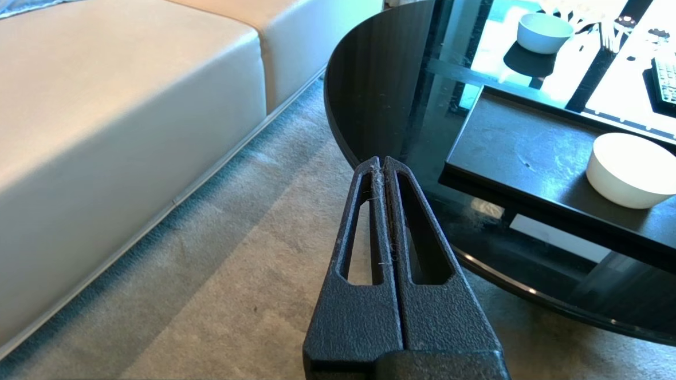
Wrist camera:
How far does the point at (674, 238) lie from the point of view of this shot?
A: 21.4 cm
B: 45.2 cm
B

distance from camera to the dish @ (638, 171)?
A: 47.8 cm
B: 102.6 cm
A

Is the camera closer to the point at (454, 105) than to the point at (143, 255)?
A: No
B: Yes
B

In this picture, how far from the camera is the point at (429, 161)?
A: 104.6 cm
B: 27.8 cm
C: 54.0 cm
C

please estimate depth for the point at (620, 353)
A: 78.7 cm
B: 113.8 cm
A

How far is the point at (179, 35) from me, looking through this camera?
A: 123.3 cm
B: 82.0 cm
B

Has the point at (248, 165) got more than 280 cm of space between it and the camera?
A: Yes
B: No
B

